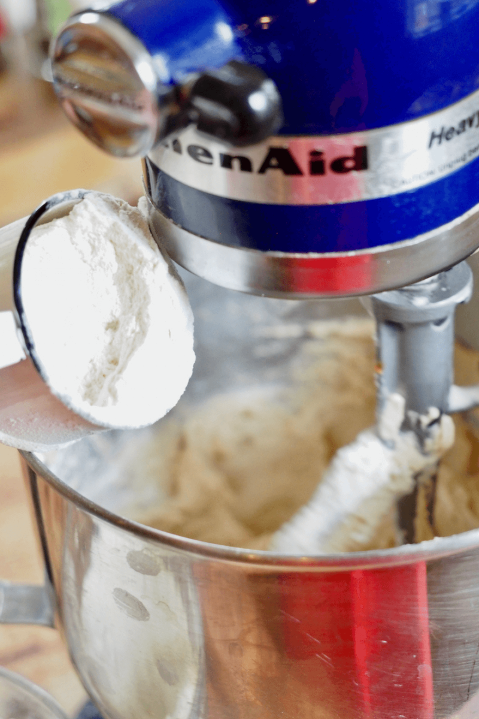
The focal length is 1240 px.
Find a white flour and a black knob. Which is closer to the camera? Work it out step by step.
White flour: pixel (107, 314), depth: about 48.5 cm
Black knob: pixel (236, 104), depth: about 38.8 cm
Comparison: 38.8 < 48.5
Answer: black knob
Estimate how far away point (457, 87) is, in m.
0.427
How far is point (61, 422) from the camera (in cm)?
46.0
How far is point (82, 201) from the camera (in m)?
0.488
